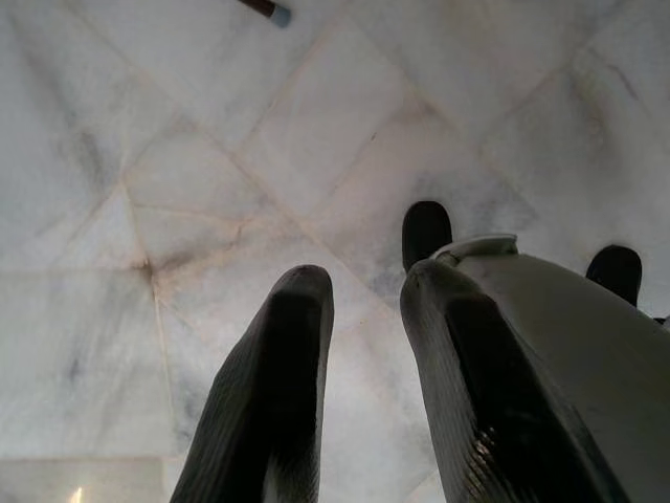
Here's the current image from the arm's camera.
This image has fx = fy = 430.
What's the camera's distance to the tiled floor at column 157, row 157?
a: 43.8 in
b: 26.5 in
b

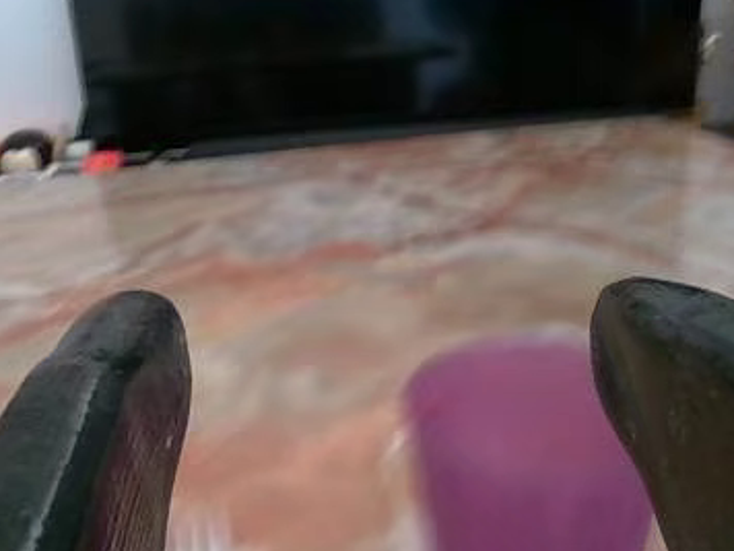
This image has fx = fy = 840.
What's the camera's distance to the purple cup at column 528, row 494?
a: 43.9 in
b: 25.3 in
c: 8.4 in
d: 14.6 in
c

